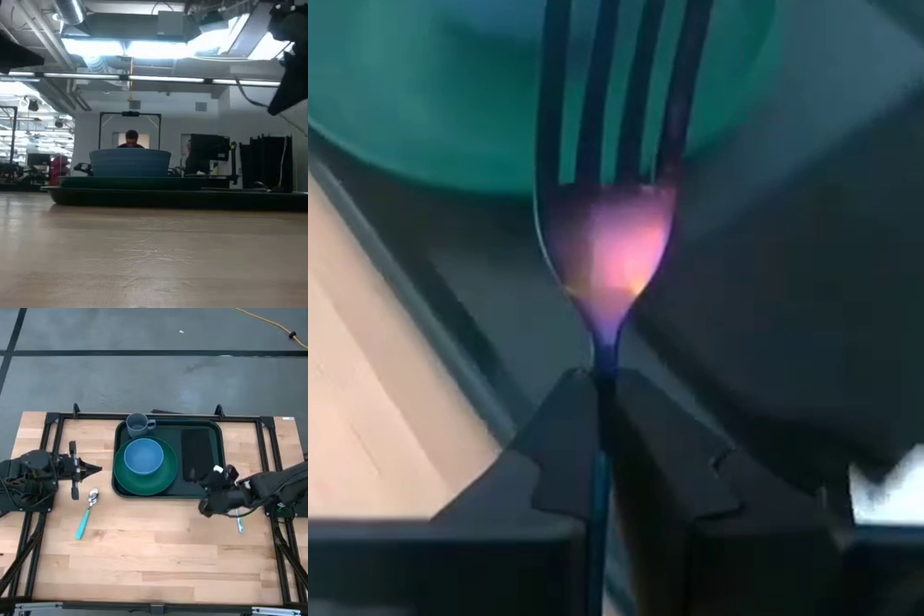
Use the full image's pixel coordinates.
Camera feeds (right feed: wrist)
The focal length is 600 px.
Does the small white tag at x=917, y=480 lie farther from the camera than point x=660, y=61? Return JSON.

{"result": true}

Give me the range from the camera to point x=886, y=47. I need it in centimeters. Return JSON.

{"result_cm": 33.5}

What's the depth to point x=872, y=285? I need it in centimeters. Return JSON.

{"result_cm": 26.1}

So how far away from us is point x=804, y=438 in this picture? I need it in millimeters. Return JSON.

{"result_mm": 228}

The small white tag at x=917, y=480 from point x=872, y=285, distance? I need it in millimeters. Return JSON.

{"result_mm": 80}

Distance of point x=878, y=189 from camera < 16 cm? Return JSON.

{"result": false}

